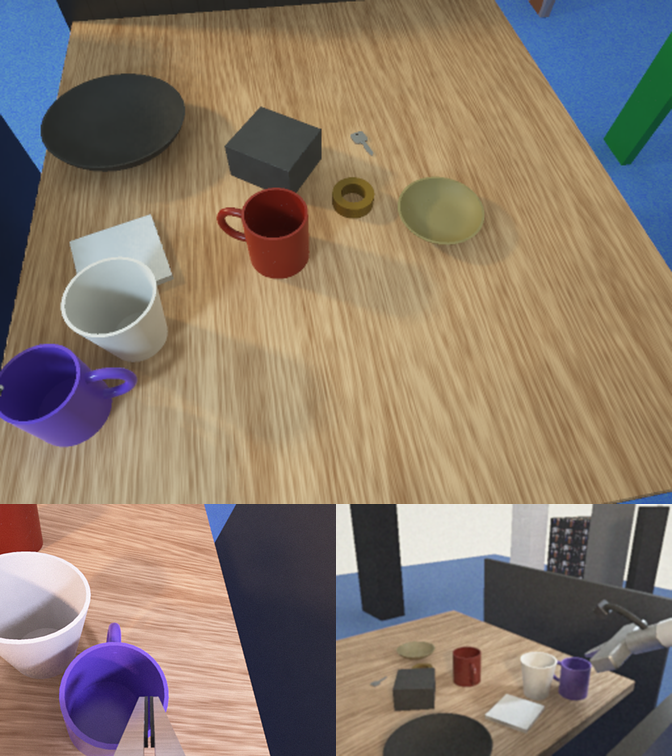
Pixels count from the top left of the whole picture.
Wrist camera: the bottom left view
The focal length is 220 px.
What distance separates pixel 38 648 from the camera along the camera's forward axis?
140 mm

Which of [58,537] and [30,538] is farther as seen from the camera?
[58,537]

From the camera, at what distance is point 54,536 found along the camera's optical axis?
31.9 centimetres

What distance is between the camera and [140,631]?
0.273 meters

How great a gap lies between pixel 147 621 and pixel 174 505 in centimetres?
33.2

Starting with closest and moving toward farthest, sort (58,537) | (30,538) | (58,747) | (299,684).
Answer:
(58,747), (30,538), (58,537), (299,684)

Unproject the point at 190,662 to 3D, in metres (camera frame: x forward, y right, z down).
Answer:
(0.271, 0.027, 0.040)

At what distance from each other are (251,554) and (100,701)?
0.582m

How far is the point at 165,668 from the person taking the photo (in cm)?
25.6

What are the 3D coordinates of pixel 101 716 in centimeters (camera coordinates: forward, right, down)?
(20.1, -6.2, 8.2)

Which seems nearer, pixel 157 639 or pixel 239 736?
pixel 239 736

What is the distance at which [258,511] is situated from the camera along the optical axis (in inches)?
24.76

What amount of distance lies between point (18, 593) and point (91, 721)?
13.4 centimetres

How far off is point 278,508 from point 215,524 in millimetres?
1690

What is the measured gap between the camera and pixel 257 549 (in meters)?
0.606

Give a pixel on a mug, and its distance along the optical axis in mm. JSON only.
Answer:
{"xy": [107, 692], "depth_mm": 215}

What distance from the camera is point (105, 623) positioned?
0.263 m

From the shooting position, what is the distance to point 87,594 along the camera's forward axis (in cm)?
16.4

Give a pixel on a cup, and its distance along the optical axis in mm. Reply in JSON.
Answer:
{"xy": [26, 609], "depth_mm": 202}
